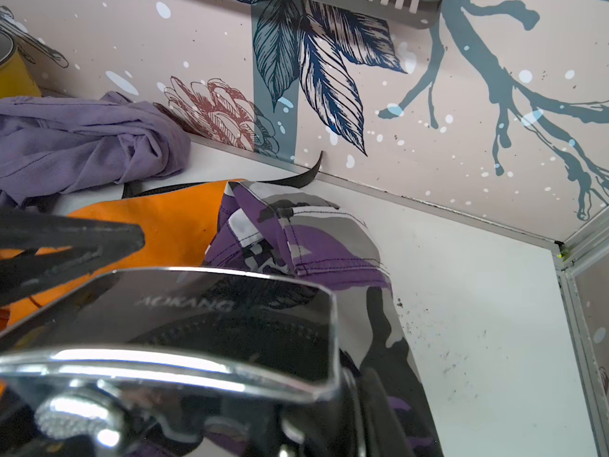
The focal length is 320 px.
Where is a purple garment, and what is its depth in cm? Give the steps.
Pixel: (33, 148)
Endpoints: (41, 97), (43, 195)
Apparent size = √((43 − 41)² + (195 − 97)²) = 98 px
Physical size ≈ 12.8 cm
Depth = focal length × physical size / apparent size = 320 × 12.8 / 98 = 41.8 cm
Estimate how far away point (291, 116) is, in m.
0.587
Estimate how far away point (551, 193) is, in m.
0.553
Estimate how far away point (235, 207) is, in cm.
32.1
